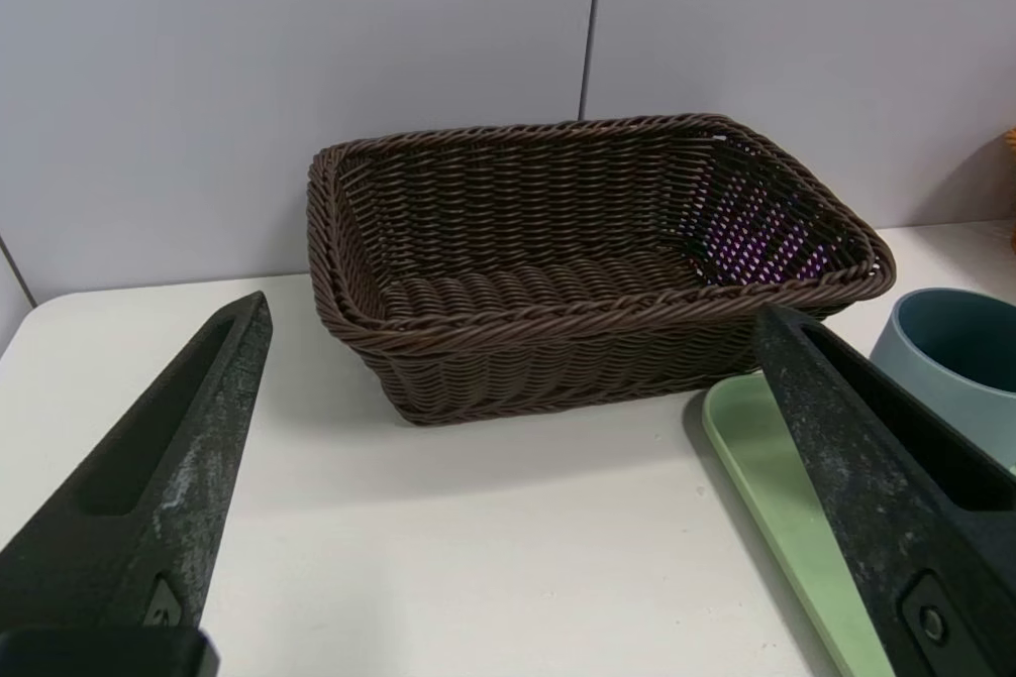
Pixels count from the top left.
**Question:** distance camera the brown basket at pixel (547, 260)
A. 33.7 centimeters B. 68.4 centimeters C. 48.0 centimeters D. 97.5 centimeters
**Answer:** C.

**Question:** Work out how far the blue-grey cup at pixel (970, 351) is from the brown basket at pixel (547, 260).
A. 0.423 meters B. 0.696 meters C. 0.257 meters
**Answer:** C.

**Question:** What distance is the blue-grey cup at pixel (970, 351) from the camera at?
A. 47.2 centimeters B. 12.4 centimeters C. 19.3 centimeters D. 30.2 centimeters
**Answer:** D.

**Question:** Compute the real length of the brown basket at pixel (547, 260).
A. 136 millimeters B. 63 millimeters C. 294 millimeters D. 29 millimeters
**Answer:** C.

